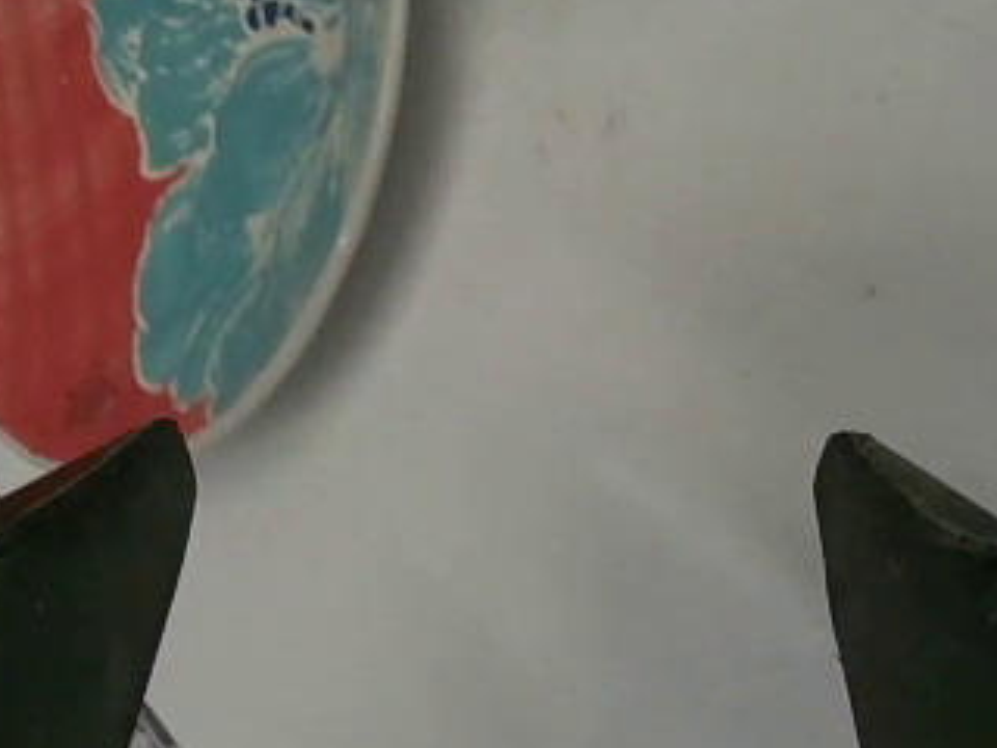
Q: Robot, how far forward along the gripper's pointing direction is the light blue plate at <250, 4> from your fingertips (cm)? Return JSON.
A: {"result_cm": 17.6}
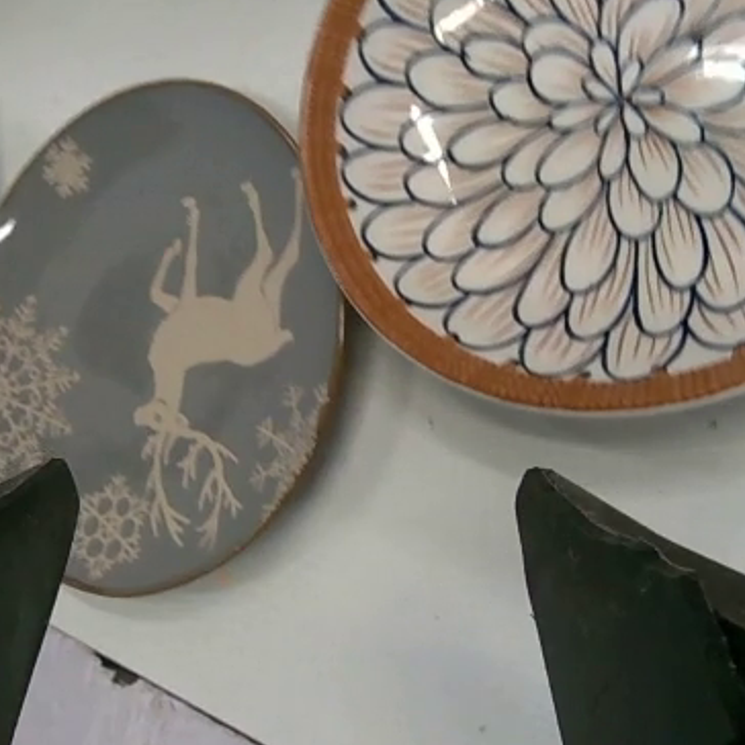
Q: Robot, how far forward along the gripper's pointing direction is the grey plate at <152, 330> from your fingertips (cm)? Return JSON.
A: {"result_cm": 15.9}
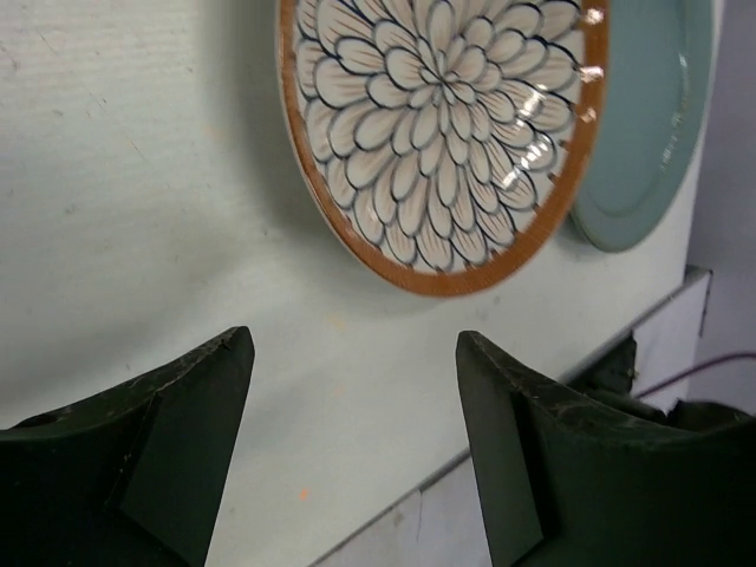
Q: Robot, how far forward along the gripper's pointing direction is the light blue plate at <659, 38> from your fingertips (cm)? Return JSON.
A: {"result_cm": 28.9}
